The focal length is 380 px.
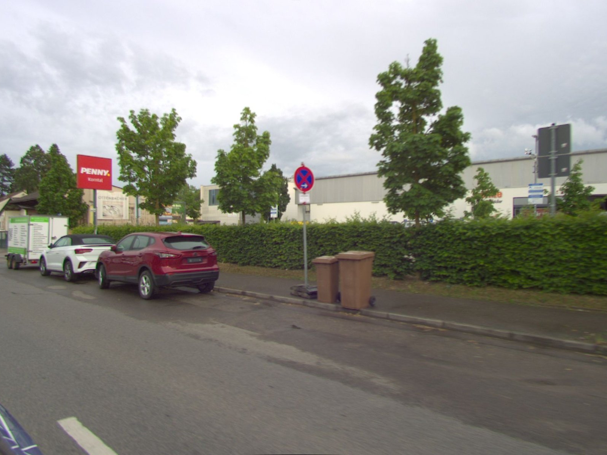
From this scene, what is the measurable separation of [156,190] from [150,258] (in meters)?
10.7

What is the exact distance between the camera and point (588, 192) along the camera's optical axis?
21.1 m

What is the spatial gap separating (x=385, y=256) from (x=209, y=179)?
21.8ft

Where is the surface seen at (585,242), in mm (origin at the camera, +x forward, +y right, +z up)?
(7328, 5391, -273)

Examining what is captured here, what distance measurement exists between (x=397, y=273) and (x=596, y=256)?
4.26 m

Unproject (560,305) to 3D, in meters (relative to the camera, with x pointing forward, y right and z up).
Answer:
(7.13, 4.80, -1.41)

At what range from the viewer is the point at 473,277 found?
28.7 feet

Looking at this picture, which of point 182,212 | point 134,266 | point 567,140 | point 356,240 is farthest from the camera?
point 182,212

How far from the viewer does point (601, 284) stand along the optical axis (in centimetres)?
725

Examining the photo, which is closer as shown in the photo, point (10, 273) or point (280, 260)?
point (280, 260)

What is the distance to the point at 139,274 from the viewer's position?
925 centimetres

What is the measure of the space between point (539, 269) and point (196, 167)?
1674cm

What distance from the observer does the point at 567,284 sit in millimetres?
7630

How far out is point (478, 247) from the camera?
28.3ft

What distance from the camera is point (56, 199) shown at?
31730mm

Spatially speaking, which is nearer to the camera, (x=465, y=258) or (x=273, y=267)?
(x=465, y=258)

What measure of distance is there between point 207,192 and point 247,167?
62.4m

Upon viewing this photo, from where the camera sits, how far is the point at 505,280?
330 inches

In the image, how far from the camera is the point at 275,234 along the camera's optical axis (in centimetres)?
1273

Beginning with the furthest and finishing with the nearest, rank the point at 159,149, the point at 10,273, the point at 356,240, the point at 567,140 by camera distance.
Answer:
1. the point at 159,149
2. the point at 10,273
3. the point at 356,240
4. the point at 567,140

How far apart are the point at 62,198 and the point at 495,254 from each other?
3527cm

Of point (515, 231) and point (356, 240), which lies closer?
point (515, 231)

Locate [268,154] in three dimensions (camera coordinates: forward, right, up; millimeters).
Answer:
(14725, -1393, 2777)
